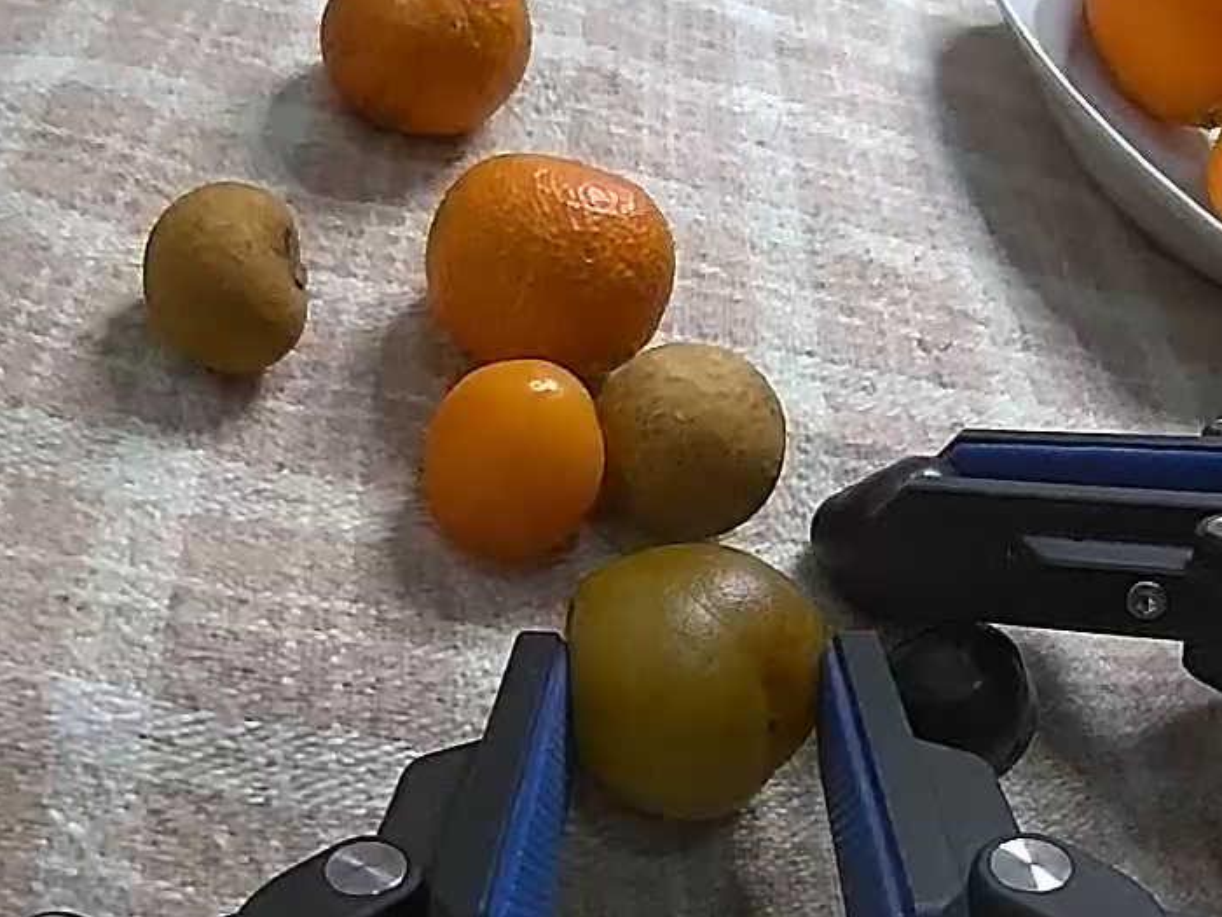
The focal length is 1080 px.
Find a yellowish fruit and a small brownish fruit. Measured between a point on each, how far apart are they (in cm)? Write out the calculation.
Yellowish fruit: at (695, 650), depth ≈ 11.1 cm
Small brownish fruit: at (219, 273), depth ≈ 13.3 cm
Offset across the image ≈ 7.7 cm
Depth offset = 13.3 - 11.1 = 2.2 cm
Straight-line distance = √(offset across the image² + depth offset²) = √(7.7² + 2.2²) = 8.0 cm
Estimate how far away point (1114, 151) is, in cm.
22.0
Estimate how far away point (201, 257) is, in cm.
13.3
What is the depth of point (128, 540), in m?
0.12
